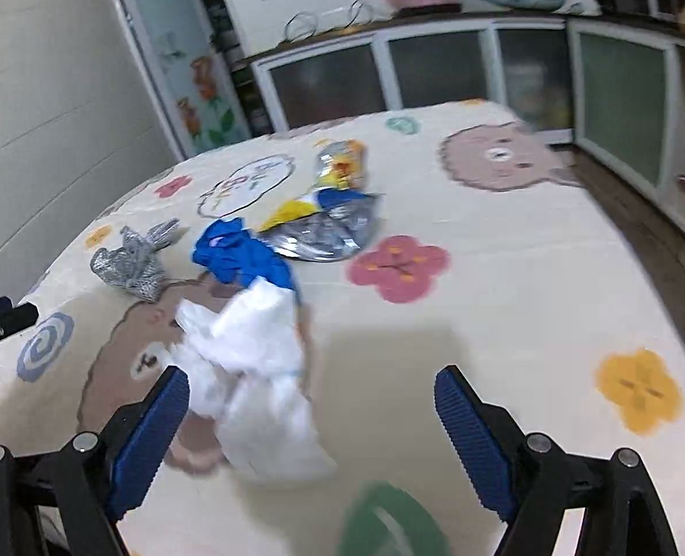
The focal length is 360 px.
delta depth the point at 66,161 vs the point at 211,254? ~76.6cm.
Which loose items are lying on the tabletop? Crumpled white, blue and silvery pieces, and shiny wrappers
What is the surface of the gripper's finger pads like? Dark blue and finely ridged
what is distance of the crumpled white tissue wad at 255,370 to the camera ~18.8cm.
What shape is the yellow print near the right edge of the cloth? It is shaped like a flower with rounded petals.
How far away from the viewer does the cartoon-print cloth at 514,290 sit? ~24.5cm.
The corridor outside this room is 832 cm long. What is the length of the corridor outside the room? 832 cm
